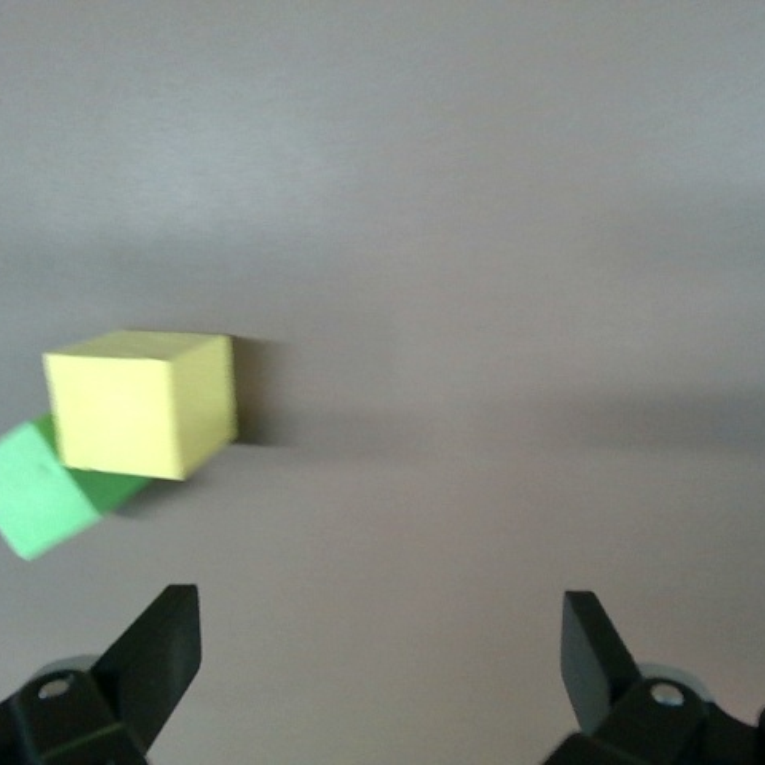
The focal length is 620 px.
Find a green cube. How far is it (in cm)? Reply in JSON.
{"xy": [39, 501], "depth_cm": 31.5}
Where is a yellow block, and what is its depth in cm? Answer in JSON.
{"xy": [141, 399], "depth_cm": 28.7}
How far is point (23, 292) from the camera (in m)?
0.348
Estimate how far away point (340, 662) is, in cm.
38.9
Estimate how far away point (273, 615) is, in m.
0.387
